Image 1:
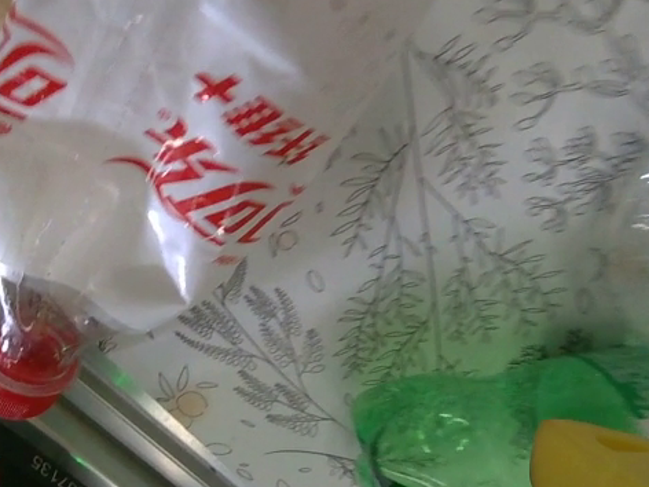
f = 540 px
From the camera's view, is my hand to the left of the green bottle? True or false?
true
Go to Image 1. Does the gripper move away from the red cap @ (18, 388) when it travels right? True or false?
true
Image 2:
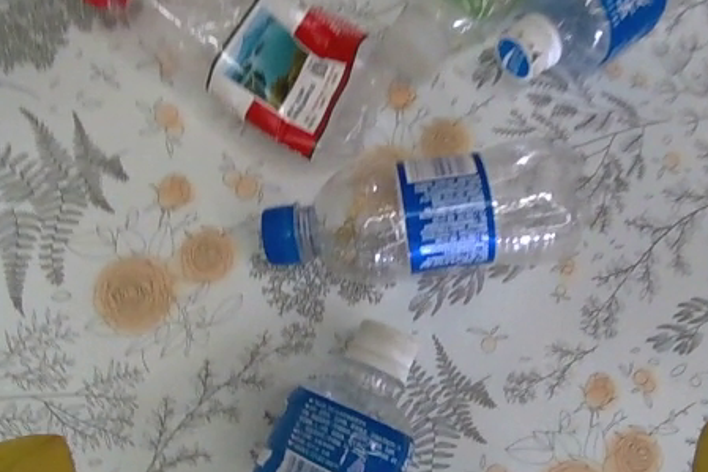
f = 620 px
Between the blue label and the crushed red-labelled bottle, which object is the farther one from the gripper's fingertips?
the crushed red-labelled bottle
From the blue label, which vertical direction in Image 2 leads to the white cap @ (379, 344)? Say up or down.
up
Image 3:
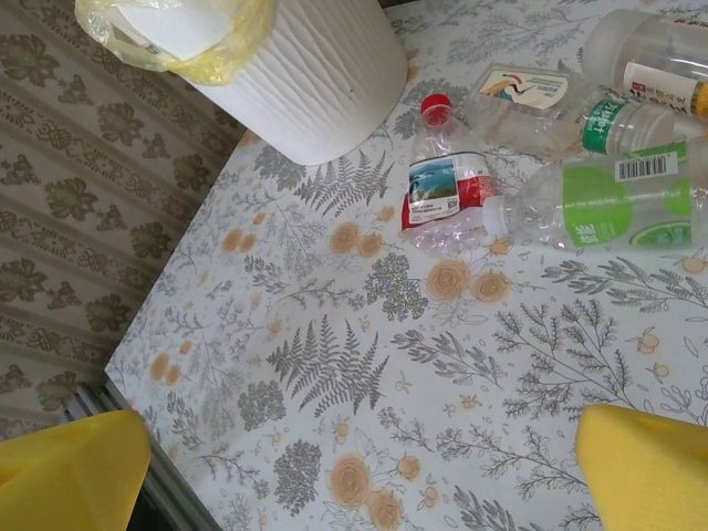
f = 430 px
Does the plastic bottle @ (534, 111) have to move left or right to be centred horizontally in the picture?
left
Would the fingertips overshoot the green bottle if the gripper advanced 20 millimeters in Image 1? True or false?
false
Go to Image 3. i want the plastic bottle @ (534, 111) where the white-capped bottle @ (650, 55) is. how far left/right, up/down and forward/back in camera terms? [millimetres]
right: 74 millimeters, up: 31 millimeters and back: 31 millimeters
